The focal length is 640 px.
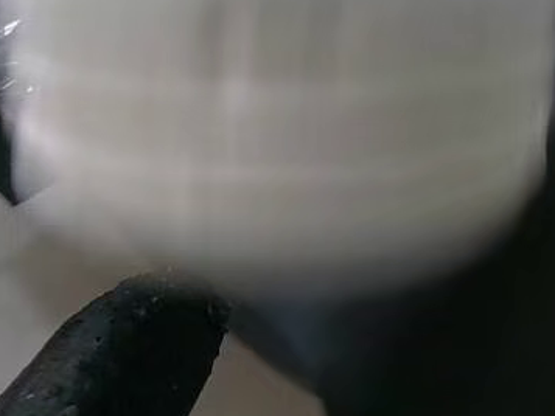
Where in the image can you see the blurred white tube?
(277, 55)

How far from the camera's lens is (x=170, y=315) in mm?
86

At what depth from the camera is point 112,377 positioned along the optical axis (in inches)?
2.80

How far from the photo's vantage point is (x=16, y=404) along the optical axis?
0.215 ft

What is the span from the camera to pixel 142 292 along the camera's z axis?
86mm

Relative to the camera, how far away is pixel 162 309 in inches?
3.33
